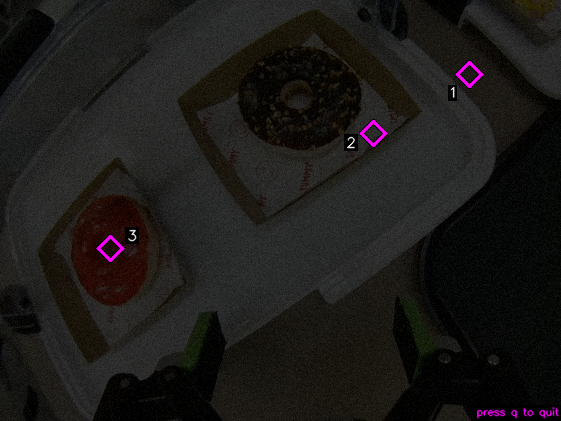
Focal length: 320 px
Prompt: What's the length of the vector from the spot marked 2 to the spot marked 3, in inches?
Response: 9.4 in.

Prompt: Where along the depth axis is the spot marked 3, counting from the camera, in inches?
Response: 9.6 in.

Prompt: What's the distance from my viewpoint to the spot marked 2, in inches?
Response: 9.2 in.

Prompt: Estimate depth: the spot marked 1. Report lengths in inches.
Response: 9.1 in.

